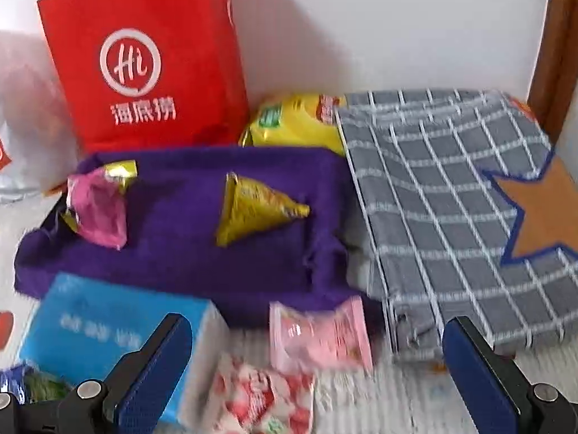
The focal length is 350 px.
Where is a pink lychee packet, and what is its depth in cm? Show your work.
Pixel: (324, 340)
Edge pixels: (270, 336), (366, 333)
Span in pixels = √((366 - 270)² + (336 - 333)²) = 96 px
Actual span ≈ 6.8 cm
Depth = focal length · actual span / span in pixels = 350 · 6.8 / 96 = 24.8 cm
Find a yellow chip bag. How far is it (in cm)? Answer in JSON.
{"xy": [299, 118], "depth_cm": 41.3}
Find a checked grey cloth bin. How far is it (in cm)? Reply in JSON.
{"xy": [430, 156], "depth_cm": 37.2}
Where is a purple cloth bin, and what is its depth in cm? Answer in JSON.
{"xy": [293, 264], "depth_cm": 30.1}
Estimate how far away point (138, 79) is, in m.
0.334
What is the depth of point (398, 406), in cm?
21.8
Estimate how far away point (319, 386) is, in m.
0.232
